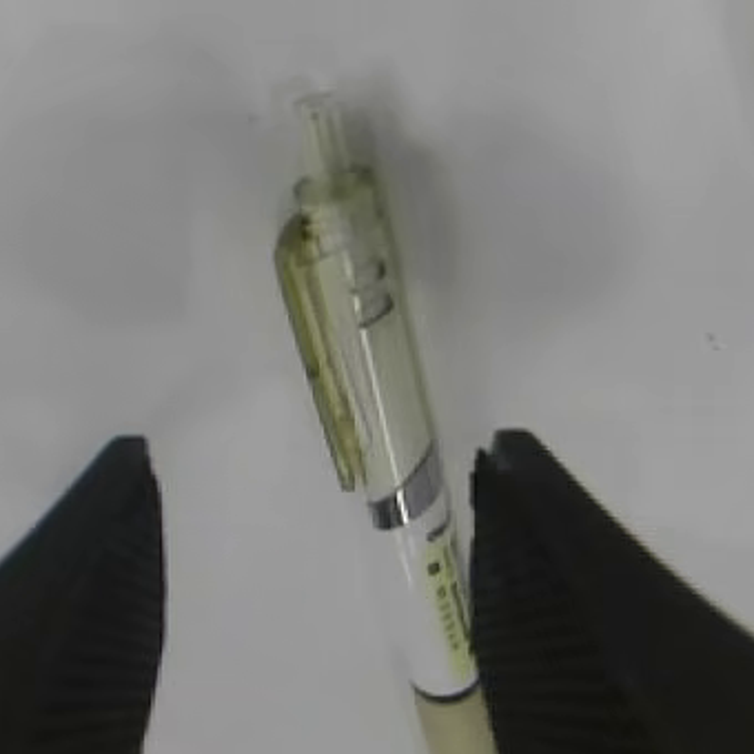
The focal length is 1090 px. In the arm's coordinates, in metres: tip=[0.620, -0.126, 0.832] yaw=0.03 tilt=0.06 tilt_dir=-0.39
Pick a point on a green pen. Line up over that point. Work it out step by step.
Green pen: at (369, 358)
Where the gripper would land: (297, 333)
Offset right in the image ~ 0.010 m
Offset up in the image ~ -0.003 m
Image right, in the arm's axes = (cos(yaw), sin(yaw)) = (cos(0.03), sin(0.03)) = (1.000, 0.030)
Image up, in the arm's axes = (-sin(yaw), cos(yaw)) = (-0.030, 1.000)
Move = offset right * image right + offset up * image up = 0.010 * (1.000, 0.030) + (-0.003) * (-0.030, 1.000) = (0.010, -0.003) m
New position = tip + move = (0.620, -0.126) + (0.010, -0.003) = (0.630, -0.129) m
Length of the move = sqrt(0.010**2 + (-0.003)**2) = 0.010 m
Lined up before moving (within 0.02 m)? 0.010 < 0.02, so yes
